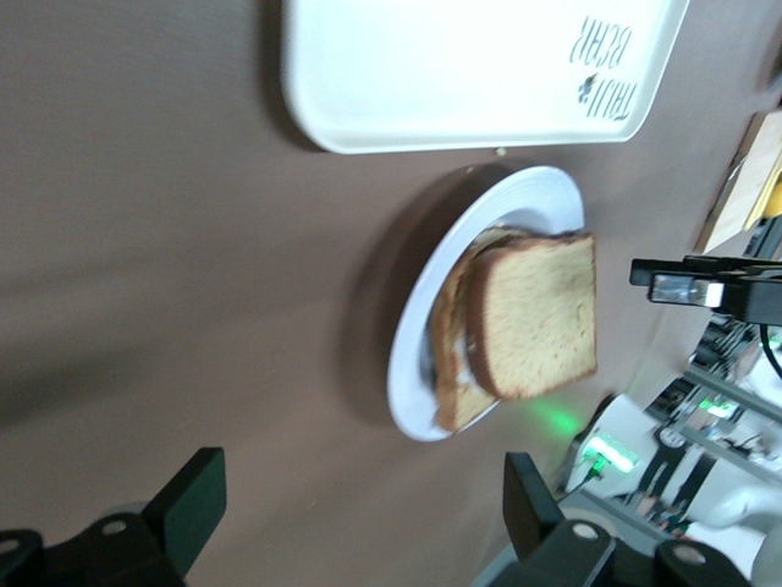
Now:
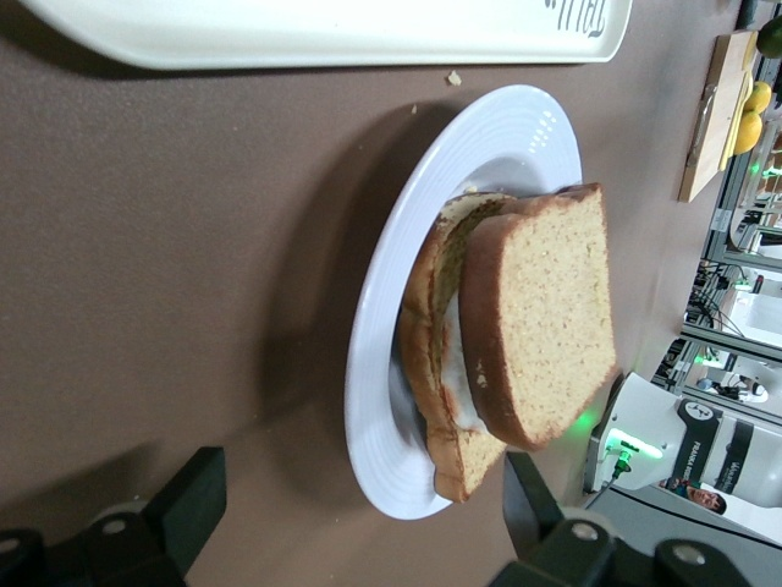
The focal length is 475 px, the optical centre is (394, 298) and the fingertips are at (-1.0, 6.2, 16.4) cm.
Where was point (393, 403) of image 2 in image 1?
[419, 358]
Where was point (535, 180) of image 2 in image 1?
[546, 225]
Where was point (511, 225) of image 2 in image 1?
[504, 254]
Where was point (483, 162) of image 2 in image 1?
[510, 210]
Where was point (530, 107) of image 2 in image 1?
[548, 179]
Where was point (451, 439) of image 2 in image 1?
[452, 389]
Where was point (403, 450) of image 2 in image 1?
[421, 390]
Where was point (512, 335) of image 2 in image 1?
[494, 322]
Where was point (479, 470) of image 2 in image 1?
[467, 416]
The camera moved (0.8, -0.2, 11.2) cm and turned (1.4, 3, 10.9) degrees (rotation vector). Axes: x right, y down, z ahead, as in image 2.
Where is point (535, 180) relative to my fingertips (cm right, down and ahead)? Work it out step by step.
Match in image 1: (546, 225)
Lens distortion: small
With the camera's turn undone = (546, 225) rotated by (-1.4, -3, -10.9) degrees = (504, 213)
Shift in y = 213 − 180 = 33 px
Pixels from centre = 213 − 298 = -85 px
Depth = (focal length × move down − pixels from centre × move ahead) / shift = (475 × (-0.2) − (-85) × 11.2) / 33 = (-95 − (-952)) / 33 = 857 / 33 = 26.0 cm
Right of the camera = (x − centre x) × depth / focal length = (535 − 394) × 26.0 / 475 = 7.7 cm
Down from the camera = (y − centre y) × depth / focal length = (180 − 298) × 26.0 / 475 = -6.5 cm
Offset = (right, down, depth) − fingertips = (7.7, -6.5, 26.0) − (-1.0, 6.2, 16.4) = (8.7, -12.7, 9.6) cm
Between the fingers? no
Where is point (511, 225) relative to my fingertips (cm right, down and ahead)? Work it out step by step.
Match in image 1: (504, 254)
Lens distortion: too large to triangulate
Depth ≈ 19.3 cm
Right of the camera = (x − centre x) × depth / focal length = (511 − 394) × 19.3 / 475 = 4.8 cm
Down from the camera = (y − centre y) × depth / focal length = (225 − 298) × 19.3 / 475 = -3.0 cm
Offset = (right, down, depth) − fingertips = (4.8, -3.0, 19.3) − (-1.0, 6.2, 16.4) = (5.8, -9.2, 2.9) cm
Between the fingers? no
